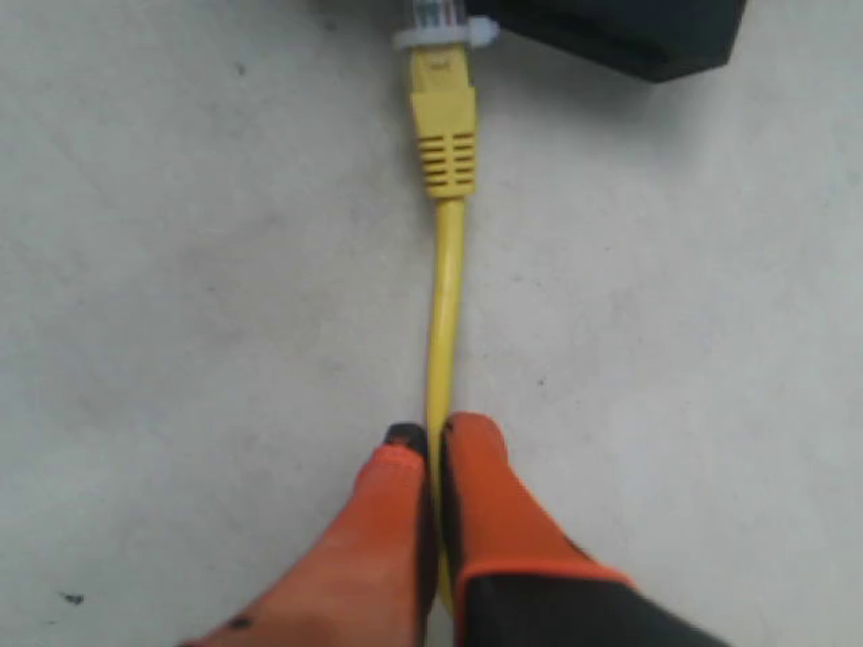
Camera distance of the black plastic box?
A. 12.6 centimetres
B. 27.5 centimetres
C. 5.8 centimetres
A. 12.6 centimetres

